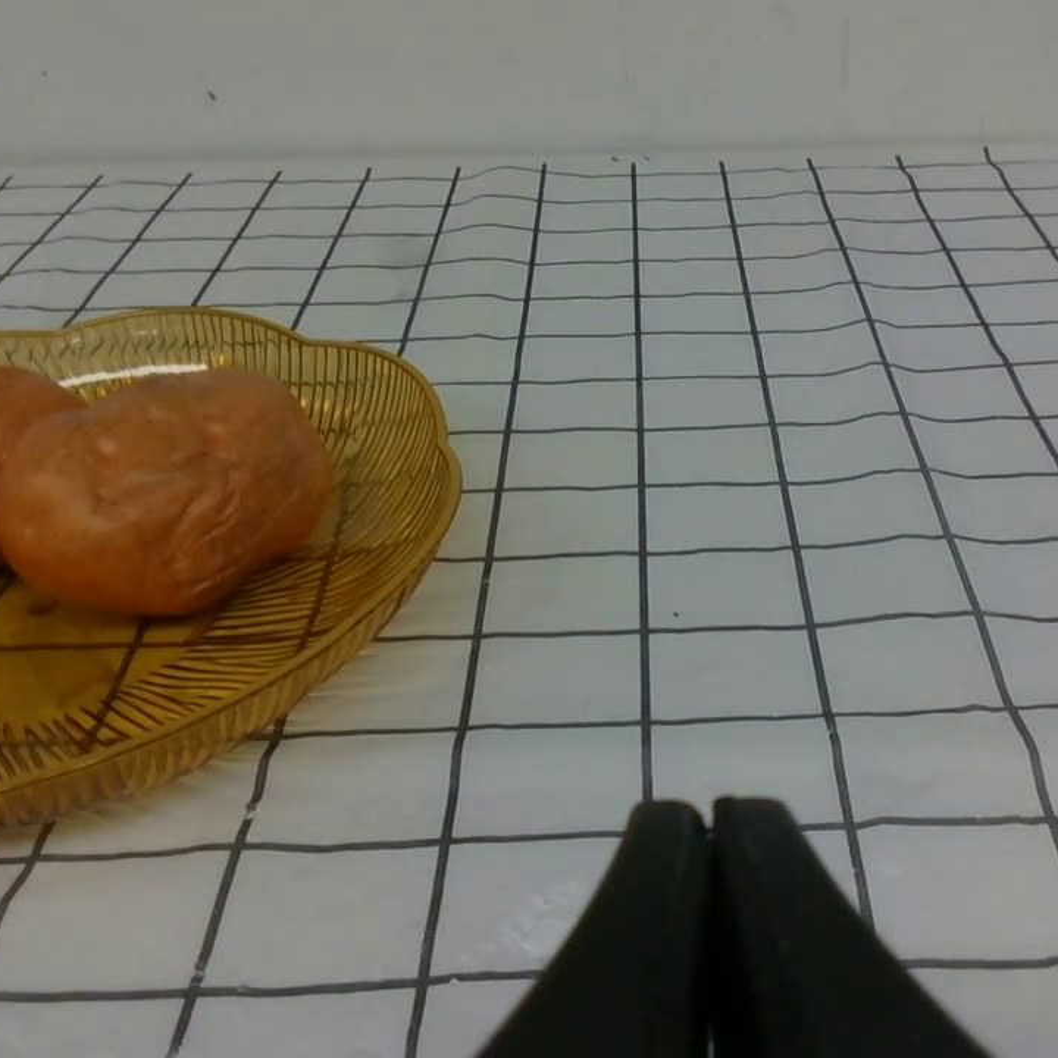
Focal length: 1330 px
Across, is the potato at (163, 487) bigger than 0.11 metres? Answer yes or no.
no
